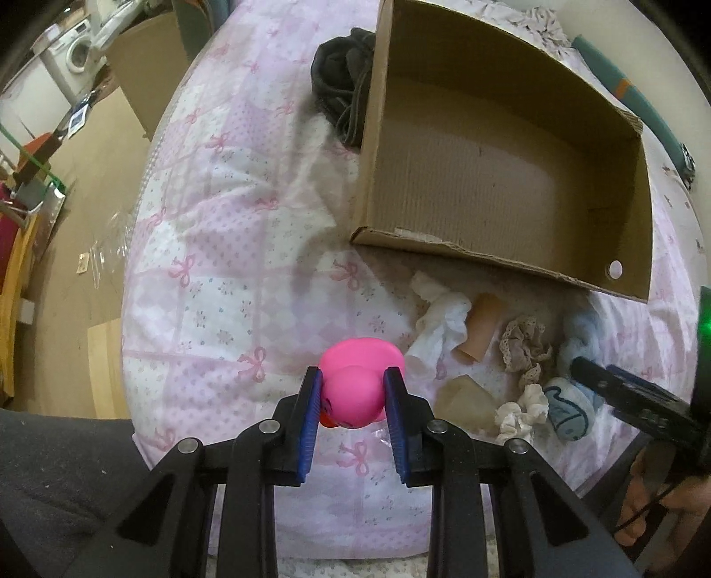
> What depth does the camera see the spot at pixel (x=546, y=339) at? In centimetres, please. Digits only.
19.3
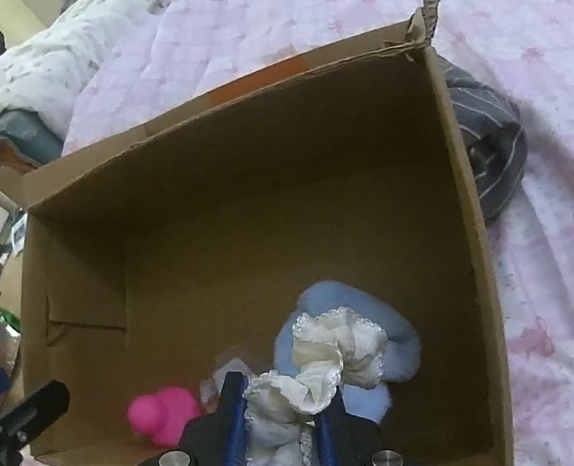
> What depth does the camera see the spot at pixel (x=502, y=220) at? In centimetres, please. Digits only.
24.2
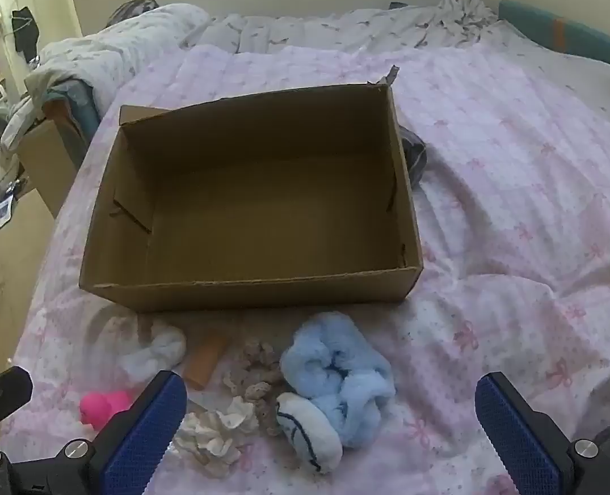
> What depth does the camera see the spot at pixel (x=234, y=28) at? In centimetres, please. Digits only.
98.9
